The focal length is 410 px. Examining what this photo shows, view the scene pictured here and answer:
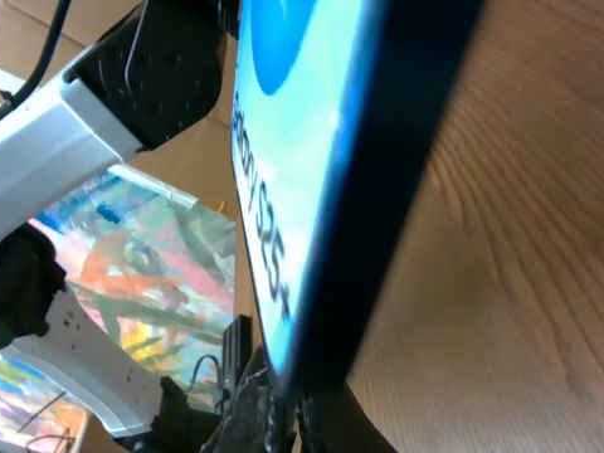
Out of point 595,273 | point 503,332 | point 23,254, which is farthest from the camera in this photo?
point 23,254

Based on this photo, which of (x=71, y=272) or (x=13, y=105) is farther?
(x=71, y=272)

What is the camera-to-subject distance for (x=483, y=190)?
398 mm

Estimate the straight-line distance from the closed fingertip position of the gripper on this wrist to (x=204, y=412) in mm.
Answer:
510

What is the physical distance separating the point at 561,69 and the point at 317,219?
17.31 inches

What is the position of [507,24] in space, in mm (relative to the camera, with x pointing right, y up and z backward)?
(232, 229, -471)

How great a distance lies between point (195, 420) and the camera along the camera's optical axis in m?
0.513

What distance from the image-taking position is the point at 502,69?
0.447 meters

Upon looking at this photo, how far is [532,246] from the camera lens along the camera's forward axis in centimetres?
33.3

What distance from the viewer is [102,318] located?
1.245 m

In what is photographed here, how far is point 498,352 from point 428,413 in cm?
7.9

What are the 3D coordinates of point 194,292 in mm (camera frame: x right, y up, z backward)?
(-320, -196, -1197)

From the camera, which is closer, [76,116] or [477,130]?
[76,116]

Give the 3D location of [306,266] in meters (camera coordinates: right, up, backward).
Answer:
(0.000, -0.004, -0.039)

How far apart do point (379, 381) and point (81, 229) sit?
90.9 cm

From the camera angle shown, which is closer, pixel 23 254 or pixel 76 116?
pixel 76 116

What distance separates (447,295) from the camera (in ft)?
1.252

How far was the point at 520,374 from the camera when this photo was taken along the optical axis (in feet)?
0.981

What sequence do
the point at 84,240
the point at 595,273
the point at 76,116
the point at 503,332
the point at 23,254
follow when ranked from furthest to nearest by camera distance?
1. the point at 84,240
2. the point at 23,254
3. the point at 503,332
4. the point at 595,273
5. the point at 76,116

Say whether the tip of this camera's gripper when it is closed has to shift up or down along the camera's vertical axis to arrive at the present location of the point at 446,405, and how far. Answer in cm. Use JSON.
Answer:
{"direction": "down", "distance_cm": 11.1}

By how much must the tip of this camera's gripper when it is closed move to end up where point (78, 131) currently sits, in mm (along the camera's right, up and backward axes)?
(-119, 87, -124)

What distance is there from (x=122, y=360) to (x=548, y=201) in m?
0.445

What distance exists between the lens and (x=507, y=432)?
290 mm

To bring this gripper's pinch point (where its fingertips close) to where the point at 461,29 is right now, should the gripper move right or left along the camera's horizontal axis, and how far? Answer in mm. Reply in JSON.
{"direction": "right", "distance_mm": 17}

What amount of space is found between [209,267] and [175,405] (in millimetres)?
662

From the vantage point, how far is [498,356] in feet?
1.041

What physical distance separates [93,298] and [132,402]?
34.10 inches
